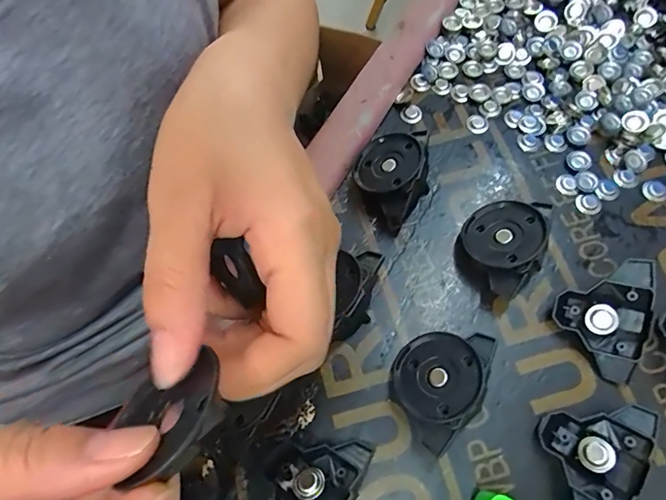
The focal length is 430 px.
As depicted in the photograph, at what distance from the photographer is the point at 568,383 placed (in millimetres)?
216

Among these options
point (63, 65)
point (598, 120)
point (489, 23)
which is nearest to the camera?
point (63, 65)

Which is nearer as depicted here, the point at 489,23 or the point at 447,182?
the point at 447,182

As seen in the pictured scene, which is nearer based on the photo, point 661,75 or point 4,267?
point 4,267

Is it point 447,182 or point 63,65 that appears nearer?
point 63,65

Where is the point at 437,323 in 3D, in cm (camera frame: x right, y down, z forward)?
(5.8, 4.0, 23.5)

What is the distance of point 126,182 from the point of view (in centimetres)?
22.6

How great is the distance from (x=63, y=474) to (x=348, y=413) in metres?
0.136

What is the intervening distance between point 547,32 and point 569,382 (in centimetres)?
23.3

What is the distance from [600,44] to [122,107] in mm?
297

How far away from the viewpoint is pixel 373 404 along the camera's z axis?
0.732 ft

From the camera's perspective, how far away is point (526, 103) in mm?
280

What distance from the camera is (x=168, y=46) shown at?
21.4cm

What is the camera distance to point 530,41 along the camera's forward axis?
29.4cm

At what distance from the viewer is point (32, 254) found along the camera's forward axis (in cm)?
20.3

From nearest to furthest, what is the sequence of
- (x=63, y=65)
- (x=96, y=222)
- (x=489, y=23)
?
(x=63, y=65) → (x=96, y=222) → (x=489, y=23)

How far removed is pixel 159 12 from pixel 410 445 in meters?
0.240

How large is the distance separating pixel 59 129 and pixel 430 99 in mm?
216

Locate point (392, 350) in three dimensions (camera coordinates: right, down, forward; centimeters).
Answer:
(3.3, 5.4, 23.2)

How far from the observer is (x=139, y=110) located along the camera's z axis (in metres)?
0.216

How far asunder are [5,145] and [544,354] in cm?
26.8

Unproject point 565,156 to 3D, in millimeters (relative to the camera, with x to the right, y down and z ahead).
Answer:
(145, -58, 263)

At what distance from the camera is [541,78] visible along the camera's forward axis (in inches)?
11.16
